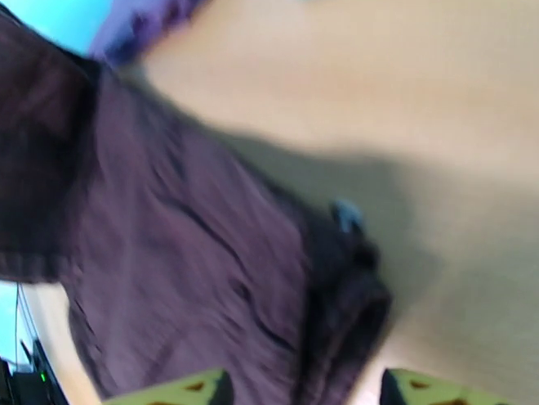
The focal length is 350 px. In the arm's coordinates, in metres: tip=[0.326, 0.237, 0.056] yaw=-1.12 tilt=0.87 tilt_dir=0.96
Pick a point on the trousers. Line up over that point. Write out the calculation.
Trousers: pixel (175, 268)
Spot straight below the gripper: (372, 359)
Offset right in the picture ≈ -0.109 m
Offset up in the picture ≈ 0.042 m
Picture right, in the arm's axes = (cos(yaw), sin(yaw)) = (cos(-1.12), sin(-1.12)) = (0.436, -0.900)
Picture up, in the arm's axes = (-sin(yaw), cos(yaw)) = (0.900, 0.436)
Move = offset right * picture right + offset up * picture up = -0.109 * (0.436, -0.900) + 0.042 * (0.900, 0.436) = (-0.010, 0.116) m
Goal = tip + move = (0.326, 0.237) + (-0.010, 0.116) = (0.316, 0.353) m
Length of the move = sqrt((-0.010)^2 + 0.116^2) = 0.116 m
Already lined up (within 0.02 m)? 0.116 >= 0.02, so no
